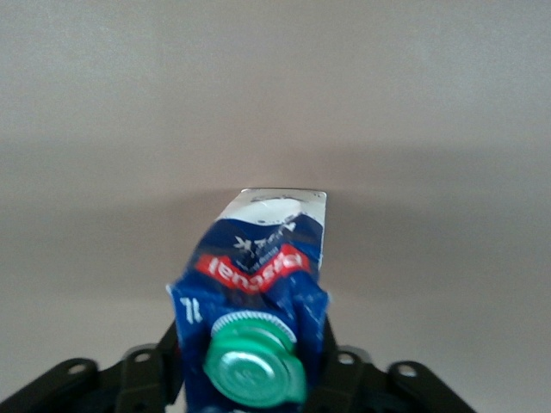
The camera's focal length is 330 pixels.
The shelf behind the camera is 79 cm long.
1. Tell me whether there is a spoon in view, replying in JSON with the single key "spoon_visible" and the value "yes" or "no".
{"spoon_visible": "no"}
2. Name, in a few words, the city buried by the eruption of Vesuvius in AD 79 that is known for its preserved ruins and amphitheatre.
Pompeii
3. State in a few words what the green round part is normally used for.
closing the package
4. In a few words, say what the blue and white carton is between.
two black gripper fingers
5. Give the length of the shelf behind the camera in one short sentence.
The shelf behind the camera is 79 cm long.
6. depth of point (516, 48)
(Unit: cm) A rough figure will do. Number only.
26
